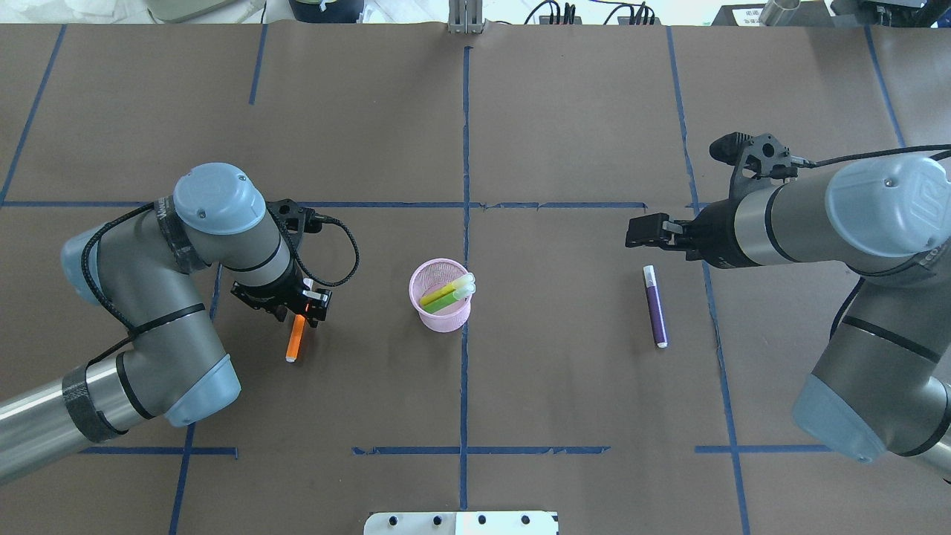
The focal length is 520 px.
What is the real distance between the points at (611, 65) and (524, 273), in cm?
46.8
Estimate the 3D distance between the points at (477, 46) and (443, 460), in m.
0.76
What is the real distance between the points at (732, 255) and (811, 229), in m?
0.10
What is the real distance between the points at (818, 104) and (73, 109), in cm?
138.8
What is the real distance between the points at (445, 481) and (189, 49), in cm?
93.7
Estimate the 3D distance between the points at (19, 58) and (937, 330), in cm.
144.2
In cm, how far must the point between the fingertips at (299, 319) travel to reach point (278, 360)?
6.9
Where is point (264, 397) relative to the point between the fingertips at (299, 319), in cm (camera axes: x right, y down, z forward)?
-4.4, 11.5, -2.6
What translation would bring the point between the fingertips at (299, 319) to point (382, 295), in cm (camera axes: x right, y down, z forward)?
12.4, -3.5, 3.0
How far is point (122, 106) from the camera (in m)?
0.97
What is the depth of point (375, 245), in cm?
87.0
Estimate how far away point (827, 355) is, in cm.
46.9
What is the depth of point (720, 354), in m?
0.81
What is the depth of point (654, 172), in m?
0.93
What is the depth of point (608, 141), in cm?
94.3
